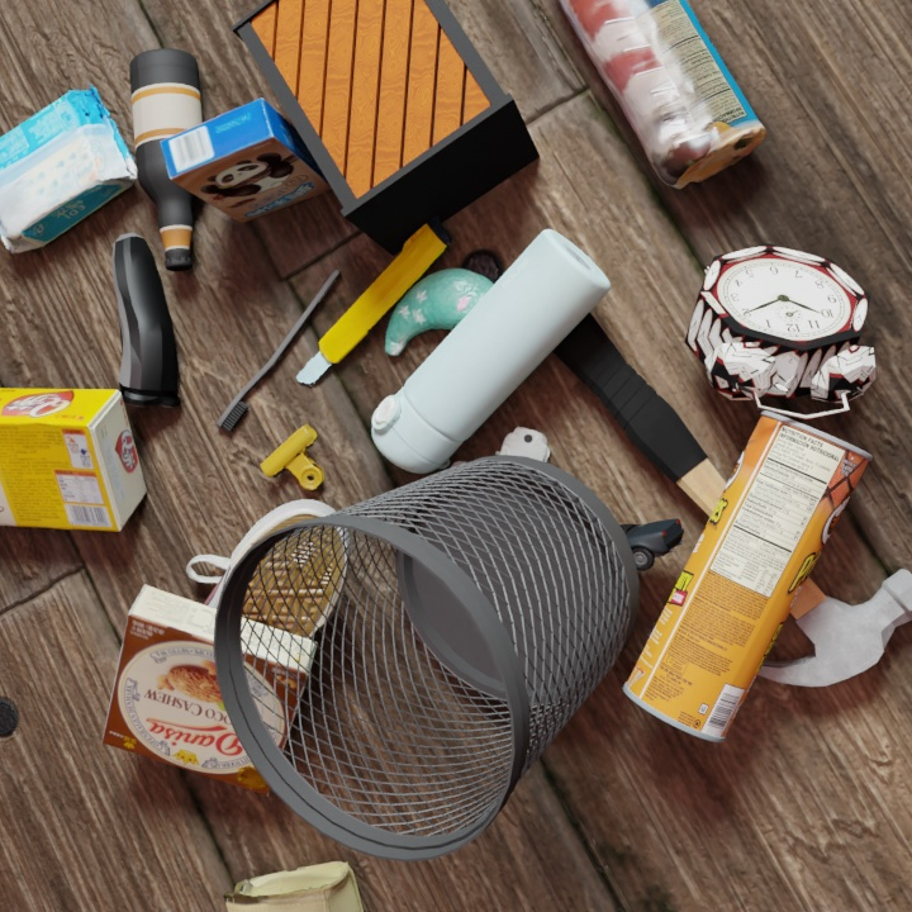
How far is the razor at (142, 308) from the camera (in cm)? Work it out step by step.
Opposite edges: (142, 236), (150, 405)
Physical span across the view ~ 14.6 cm
Span in the image = sqrt((150 - 142)**2 + (405 - 236)**2) = 169 px
Focal length ~ 1160 px
Depth = focal length * physical span / span in the image = 1160 * 14.6 / 169 = 100.2 cm
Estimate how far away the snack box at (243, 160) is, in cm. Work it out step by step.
Opposite edges: (173, 182), (293, 128)
Physical span across the view ~ 10.4 cm
Span in the image = sqrt((293 - 173)**2 + (182 - 128)**2) = 132 px
Depth = focal length * physical span / span in the image = 1160 * 10.4 / 132 = 91.4 cm
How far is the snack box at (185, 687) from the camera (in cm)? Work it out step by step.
Opposite edges: (118, 662), (290, 716)
Physical span across the view ~ 14.2 cm
Span in the image = sqrt((290 - 118)**2 + (716 - 662)**2) = 180 px
Depth = focal length * physical span / span in the image = 1160 * 14.2 / 180 = 91.5 cm
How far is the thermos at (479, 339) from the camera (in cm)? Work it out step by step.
Opposite edges: (583, 251), (389, 461)
Physical span across the view ~ 21.5 cm
Span in the image = sqrt((583 - 389)**2 + (461 - 251)**2) = 286 px
Depth = focal length * physical span / span in the image = 1160 * 21.5 / 286 = 87.2 cm
